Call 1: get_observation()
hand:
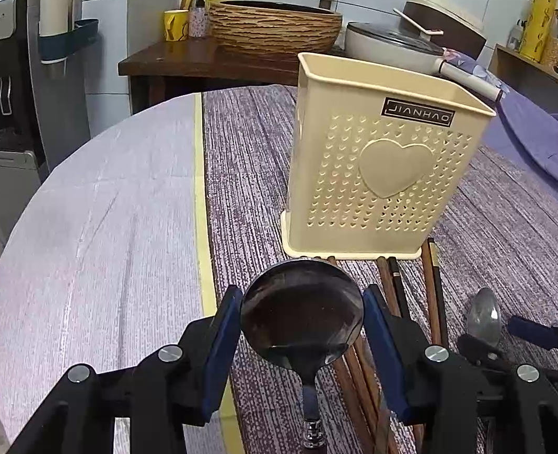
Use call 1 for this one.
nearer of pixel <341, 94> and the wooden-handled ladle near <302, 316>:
The wooden-handled ladle near <302, 316>.
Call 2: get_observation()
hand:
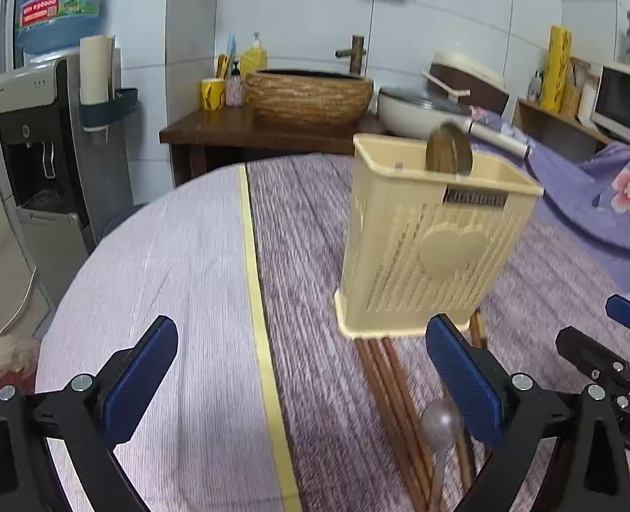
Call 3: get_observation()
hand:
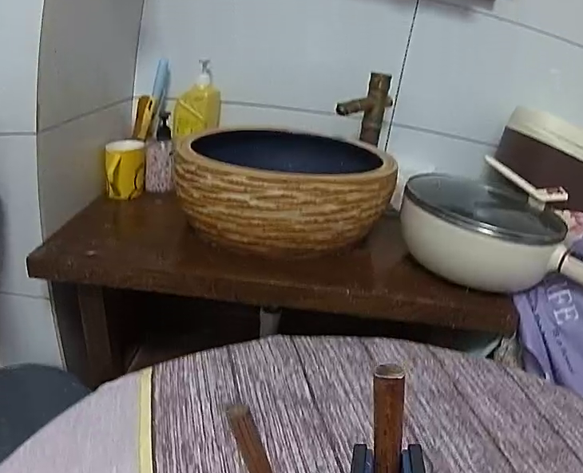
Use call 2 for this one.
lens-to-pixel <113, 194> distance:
31.0 inches.
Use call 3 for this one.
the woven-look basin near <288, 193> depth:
26.9 inches.
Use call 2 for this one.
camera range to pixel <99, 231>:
29.1 inches.
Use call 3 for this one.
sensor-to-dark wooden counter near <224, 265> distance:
28.8 inches.
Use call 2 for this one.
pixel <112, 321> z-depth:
9.3 inches.
